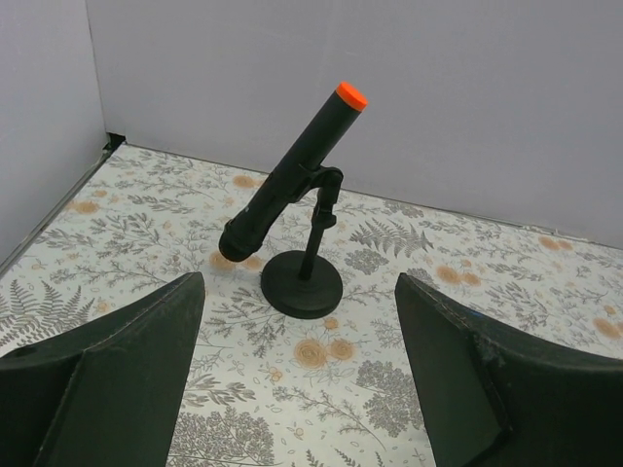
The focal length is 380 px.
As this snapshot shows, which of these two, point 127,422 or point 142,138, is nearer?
point 127,422

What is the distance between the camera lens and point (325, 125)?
1.195 ft

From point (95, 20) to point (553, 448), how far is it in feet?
2.489

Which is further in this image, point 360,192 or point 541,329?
point 360,192

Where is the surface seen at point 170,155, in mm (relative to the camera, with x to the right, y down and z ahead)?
(-248, -153, 710)

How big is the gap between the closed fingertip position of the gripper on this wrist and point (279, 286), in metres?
0.362

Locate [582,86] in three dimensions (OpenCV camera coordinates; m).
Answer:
(0.460, -0.249, 0.623)

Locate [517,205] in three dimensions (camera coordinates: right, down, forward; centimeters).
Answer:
(43.8, -6.4, 77.7)

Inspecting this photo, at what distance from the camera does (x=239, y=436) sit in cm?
37.3

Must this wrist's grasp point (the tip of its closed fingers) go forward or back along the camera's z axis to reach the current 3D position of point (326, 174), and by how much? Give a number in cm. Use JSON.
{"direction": "forward", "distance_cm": 26.4}

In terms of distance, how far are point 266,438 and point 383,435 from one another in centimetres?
12.5

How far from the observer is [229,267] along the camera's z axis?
1.756ft

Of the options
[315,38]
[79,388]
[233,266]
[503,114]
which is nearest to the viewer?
[79,388]

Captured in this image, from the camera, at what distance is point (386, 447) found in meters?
0.394

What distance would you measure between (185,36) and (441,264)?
559 millimetres

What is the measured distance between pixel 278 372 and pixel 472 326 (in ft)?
1.220

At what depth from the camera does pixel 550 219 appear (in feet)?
2.604

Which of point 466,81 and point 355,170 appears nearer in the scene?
point 466,81

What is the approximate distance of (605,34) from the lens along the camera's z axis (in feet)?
1.882

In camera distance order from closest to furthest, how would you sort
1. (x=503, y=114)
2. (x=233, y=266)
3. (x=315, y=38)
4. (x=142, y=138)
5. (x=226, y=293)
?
(x=226, y=293), (x=233, y=266), (x=315, y=38), (x=503, y=114), (x=142, y=138)

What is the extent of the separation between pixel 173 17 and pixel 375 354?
22.96 inches

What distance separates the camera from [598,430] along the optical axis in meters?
0.053

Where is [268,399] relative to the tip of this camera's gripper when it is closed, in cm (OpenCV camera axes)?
(-3.7, 15.5, 25.7)

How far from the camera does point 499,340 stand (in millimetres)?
82

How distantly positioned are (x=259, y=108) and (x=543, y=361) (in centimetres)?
67.3

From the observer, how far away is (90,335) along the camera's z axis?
85 mm

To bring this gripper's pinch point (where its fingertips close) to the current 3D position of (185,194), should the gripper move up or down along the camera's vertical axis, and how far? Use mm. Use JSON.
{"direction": "up", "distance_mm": 89}
